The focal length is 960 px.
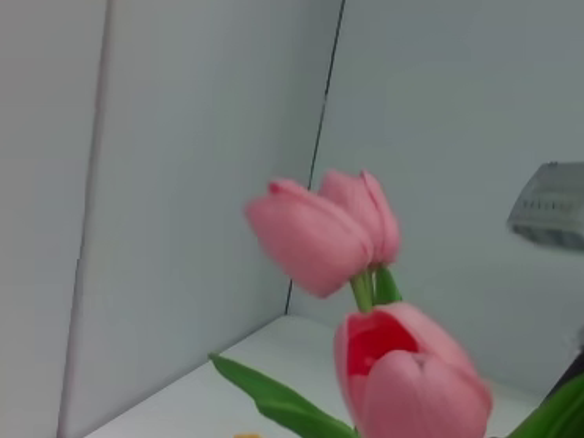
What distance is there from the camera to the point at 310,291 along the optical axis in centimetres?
34.3

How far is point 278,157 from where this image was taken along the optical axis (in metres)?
0.988

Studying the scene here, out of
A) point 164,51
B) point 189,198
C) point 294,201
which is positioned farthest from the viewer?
point 189,198

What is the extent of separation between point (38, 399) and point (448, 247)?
50.2cm

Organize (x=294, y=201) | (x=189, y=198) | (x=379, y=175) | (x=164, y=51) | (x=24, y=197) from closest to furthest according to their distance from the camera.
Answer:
(x=294, y=201)
(x=24, y=197)
(x=164, y=51)
(x=189, y=198)
(x=379, y=175)

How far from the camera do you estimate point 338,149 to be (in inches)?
42.36

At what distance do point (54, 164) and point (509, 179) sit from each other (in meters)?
0.520

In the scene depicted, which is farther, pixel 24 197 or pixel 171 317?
pixel 171 317

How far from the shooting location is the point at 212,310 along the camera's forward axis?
0.929 metres

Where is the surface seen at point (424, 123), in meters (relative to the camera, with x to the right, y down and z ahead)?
(0.141, -0.102, 1.027)

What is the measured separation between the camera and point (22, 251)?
63.8 cm

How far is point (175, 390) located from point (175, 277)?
10.5 centimetres

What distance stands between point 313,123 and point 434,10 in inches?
6.83

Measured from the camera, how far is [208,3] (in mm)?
787

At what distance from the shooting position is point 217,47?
2.680 ft

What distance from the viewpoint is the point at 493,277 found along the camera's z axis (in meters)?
1.021

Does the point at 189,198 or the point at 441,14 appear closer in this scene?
the point at 189,198

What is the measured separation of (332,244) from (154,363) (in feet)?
1.780

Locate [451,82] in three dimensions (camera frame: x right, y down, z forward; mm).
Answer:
(166, -142, 1007)

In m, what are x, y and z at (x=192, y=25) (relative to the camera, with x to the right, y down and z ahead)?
(-0.080, -0.154, 0.771)

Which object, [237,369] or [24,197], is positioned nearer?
[237,369]

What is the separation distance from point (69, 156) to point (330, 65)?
0.462 m

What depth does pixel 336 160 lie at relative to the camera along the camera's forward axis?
1079mm
